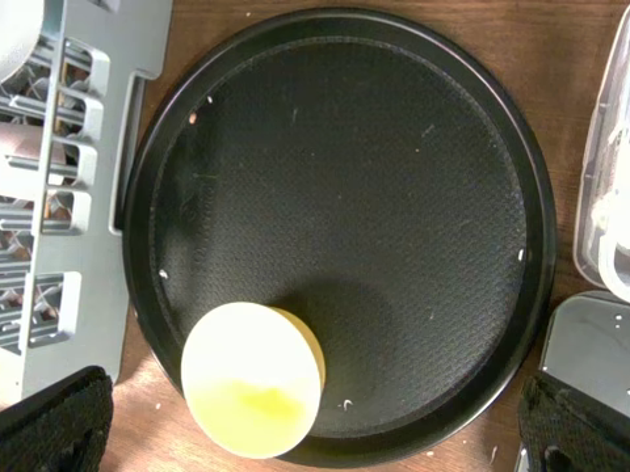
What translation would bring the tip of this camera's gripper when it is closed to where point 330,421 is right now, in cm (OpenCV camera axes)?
(1.3, 12.0, 26.0)

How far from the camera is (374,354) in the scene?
13.40 inches

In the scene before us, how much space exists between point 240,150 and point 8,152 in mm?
204

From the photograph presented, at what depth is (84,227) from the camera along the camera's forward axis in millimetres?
371

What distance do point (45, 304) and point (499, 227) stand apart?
37.9 centimetres

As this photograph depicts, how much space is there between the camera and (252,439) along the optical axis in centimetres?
33.8

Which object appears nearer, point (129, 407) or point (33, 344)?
point (33, 344)

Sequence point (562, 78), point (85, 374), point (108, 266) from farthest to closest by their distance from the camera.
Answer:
point (108, 266)
point (562, 78)
point (85, 374)

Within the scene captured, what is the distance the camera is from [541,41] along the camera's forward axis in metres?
0.301

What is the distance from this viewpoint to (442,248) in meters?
0.321

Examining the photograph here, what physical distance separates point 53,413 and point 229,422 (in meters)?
0.302

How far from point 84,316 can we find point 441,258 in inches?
12.50

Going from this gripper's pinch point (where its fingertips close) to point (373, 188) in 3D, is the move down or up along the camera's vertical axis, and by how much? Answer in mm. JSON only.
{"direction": "up", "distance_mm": 73}

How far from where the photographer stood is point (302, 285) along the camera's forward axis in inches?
14.25

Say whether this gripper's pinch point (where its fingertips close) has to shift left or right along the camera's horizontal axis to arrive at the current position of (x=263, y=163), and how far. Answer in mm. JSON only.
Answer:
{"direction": "left", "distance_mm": 45}

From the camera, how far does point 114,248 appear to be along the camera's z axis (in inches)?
15.82

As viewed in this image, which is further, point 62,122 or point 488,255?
point 62,122

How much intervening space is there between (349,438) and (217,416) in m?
0.110

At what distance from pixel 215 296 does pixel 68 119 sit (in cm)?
19.5

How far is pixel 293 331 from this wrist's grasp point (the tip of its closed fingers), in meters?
0.231

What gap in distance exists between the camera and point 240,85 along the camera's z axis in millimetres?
381

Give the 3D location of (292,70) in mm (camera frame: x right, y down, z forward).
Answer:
(-20, -142, 363)

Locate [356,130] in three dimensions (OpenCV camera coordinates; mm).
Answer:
(33, -85, 344)

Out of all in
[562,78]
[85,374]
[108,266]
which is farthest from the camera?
[108,266]

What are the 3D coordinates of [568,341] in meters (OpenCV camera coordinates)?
(0.174, 0.072, 0.290)

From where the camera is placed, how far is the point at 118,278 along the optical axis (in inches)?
16.25

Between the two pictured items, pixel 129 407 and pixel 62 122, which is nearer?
pixel 62 122
